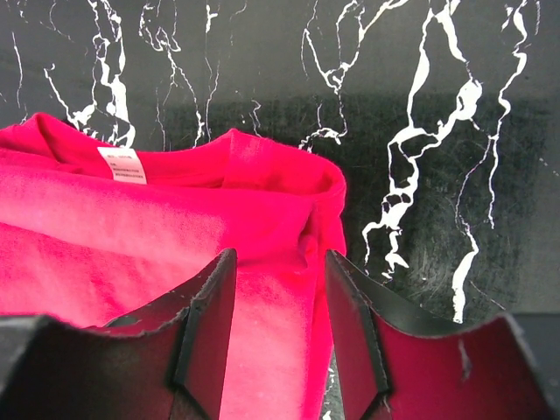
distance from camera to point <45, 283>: 23.2 cm.
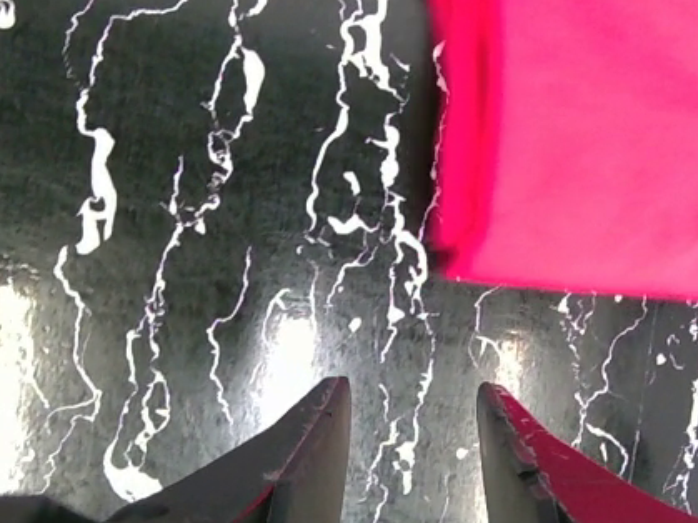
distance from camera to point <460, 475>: 33.1 cm.
